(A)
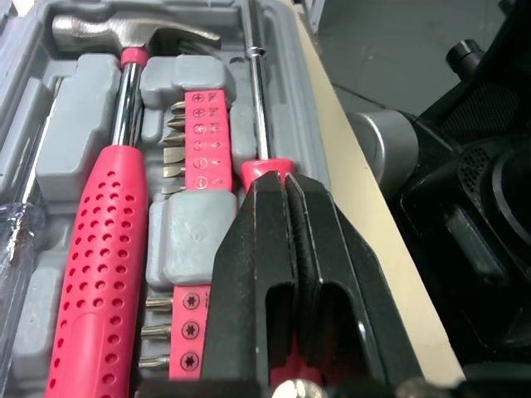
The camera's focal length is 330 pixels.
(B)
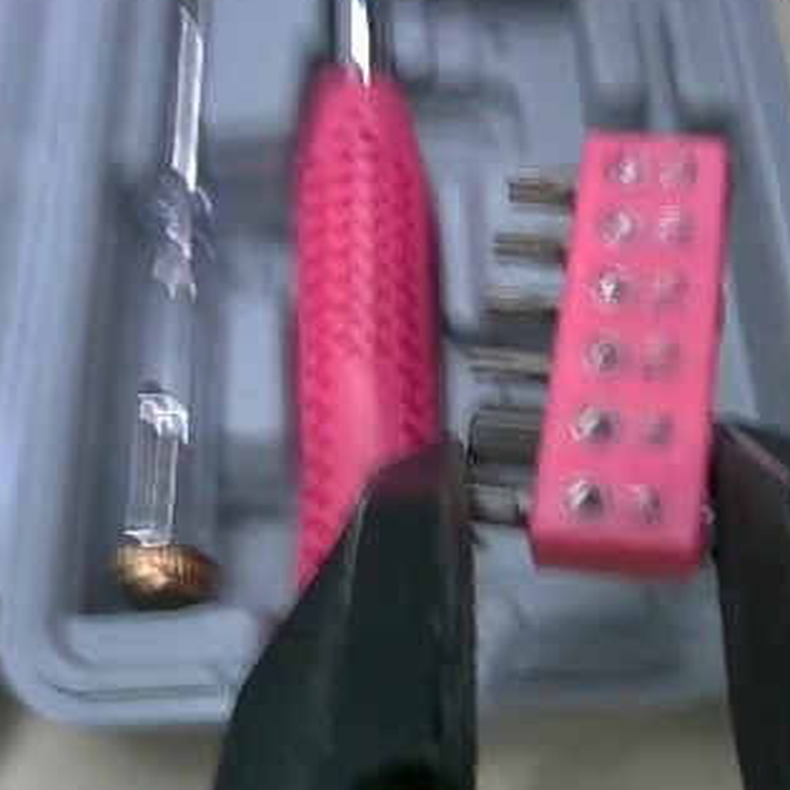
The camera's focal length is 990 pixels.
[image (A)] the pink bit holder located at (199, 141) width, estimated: 1.6 cm.
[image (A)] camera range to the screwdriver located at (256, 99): 12.7 cm.
